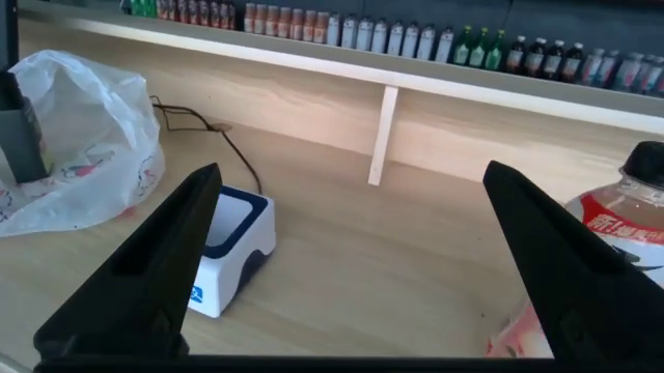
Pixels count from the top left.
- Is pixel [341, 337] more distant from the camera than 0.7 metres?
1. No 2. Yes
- 1
